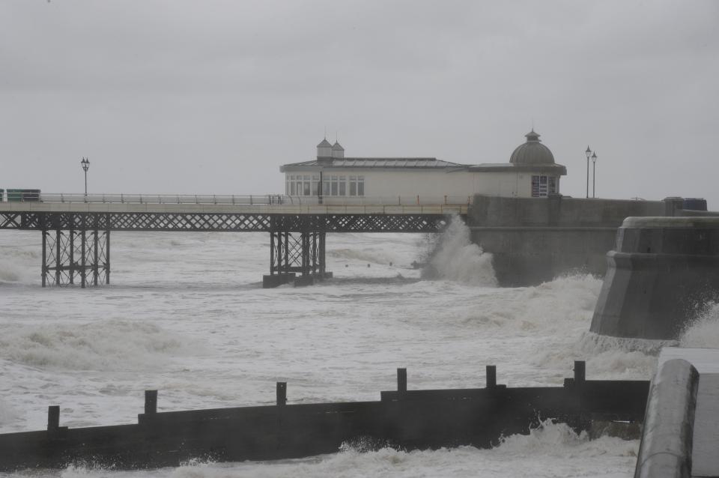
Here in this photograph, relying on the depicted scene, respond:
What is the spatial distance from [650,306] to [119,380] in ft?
37.6

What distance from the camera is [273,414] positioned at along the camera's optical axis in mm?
14539

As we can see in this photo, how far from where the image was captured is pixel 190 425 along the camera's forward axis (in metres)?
14.0

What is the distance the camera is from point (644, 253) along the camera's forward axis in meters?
21.0

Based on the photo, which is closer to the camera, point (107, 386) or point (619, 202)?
point (107, 386)

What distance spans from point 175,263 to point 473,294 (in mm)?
39159

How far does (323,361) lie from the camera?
2511cm

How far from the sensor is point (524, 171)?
54344 millimetres

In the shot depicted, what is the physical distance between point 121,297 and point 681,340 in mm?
30270

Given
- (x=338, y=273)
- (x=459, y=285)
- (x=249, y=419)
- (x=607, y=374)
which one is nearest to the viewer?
(x=249, y=419)

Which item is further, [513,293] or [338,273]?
[338,273]

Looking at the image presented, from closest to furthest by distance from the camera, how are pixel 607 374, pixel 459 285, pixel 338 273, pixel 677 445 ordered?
pixel 677 445, pixel 607 374, pixel 459 285, pixel 338 273

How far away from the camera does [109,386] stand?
2088 centimetres

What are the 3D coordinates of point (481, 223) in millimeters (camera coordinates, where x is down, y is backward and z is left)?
(-802, -52375, -6359)

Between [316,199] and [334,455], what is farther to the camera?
[316,199]

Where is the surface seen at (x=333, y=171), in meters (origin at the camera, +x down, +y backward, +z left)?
(-3.82, -57.09, 1.47)

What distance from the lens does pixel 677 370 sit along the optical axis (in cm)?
666

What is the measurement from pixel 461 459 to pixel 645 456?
32.1ft

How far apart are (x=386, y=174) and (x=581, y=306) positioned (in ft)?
69.9

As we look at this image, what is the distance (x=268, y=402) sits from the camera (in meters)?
19.0

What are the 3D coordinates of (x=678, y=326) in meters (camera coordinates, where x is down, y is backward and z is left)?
(1.83, -20.98, -6.67)

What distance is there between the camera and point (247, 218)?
57.1 m

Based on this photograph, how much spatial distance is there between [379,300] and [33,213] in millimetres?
22325
